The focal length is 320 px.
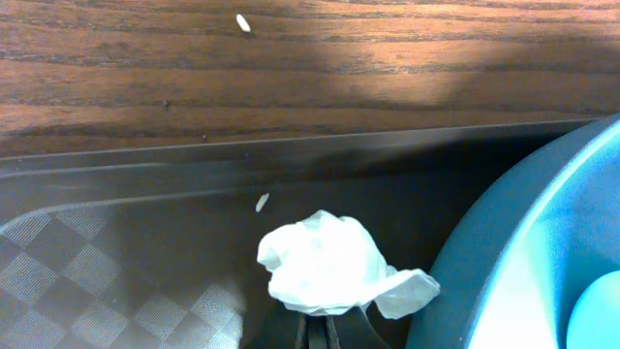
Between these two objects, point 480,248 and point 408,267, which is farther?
point 408,267

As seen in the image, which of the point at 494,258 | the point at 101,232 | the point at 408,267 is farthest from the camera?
the point at 408,267

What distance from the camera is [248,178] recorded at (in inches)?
4.13

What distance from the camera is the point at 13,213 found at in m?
0.090

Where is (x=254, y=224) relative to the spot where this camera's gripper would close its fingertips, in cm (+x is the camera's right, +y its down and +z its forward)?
(-1.9, -1.7, 1.1)

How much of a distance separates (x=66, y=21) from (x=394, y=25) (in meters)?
0.111

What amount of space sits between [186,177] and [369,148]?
0.061 metres

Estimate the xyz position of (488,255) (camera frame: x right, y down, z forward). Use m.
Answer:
(0.043, 0.019, 0.076)

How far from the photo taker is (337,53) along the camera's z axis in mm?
115

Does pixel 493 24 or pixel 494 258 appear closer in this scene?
pixel 494 258

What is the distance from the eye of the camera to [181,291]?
0.335 feet

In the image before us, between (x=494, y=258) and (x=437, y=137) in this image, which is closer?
(x=494, y=258)

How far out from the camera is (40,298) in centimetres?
9.4

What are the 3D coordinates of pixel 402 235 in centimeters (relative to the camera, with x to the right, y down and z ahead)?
(3.4, 2.2, 11.8)

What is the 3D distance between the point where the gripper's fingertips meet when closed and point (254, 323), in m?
0.028

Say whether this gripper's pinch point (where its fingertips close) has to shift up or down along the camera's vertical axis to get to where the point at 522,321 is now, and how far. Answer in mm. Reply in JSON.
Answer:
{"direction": "down", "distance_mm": 27}

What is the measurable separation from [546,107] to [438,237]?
0.077 meters

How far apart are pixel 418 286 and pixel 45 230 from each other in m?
0.111

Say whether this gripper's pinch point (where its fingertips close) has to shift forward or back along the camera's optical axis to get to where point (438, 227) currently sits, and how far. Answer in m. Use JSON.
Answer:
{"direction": "forward", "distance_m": 0.026}

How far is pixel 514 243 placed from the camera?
0.235ft

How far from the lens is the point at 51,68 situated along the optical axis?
0.315ft

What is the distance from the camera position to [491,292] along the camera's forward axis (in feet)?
0.230

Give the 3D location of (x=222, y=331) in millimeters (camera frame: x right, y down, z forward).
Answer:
(-30, 52, 105)

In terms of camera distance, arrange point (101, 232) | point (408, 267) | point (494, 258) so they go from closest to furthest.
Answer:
point (494, 258), point (101, 232), point (408, 267)

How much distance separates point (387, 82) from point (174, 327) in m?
0.113

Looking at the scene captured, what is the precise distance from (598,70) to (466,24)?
70mm

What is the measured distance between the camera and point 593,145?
7.6 centimetres
